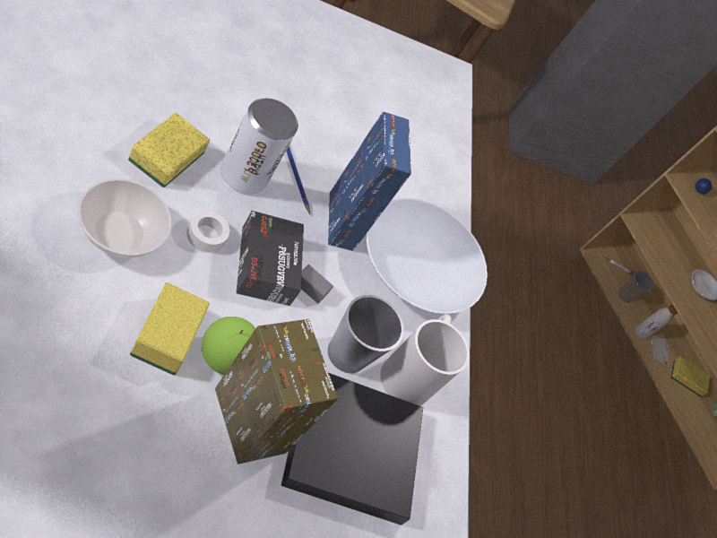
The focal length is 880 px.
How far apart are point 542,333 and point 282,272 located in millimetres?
1493

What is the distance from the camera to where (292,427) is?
909mm

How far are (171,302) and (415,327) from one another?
0.337 meters

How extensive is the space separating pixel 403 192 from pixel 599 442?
1.291 m

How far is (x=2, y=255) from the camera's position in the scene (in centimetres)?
97.6

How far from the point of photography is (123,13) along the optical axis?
124.7cm

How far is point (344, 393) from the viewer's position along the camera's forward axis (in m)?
1.038

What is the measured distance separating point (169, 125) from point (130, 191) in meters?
0.120

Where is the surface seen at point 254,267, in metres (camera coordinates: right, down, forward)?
(-0.125, -0.002, 1.060)

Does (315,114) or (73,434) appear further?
(315,114)

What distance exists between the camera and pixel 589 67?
8.177ft

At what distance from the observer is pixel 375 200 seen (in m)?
1.100

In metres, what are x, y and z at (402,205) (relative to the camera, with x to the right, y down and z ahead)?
(0.062, -0.088, 1.231)

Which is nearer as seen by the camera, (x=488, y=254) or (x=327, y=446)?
(x=327, y=446)

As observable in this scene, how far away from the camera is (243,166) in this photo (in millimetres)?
1122

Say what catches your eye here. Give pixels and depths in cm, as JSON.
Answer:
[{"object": "bowl", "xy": [124, 218], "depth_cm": 106.3}, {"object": "box", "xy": [274, 390], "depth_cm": 86.3}, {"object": "sponge", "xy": [168, 150], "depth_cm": 111.3}, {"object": "block", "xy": [315, 284], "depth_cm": 110.6}]

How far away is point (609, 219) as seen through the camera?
282.0 cm

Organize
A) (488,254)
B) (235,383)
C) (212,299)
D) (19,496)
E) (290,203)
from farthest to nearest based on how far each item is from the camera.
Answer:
1. (488,254)
2. (290,203)
3. (212,299)
4. (235,383)
5. (19,496)
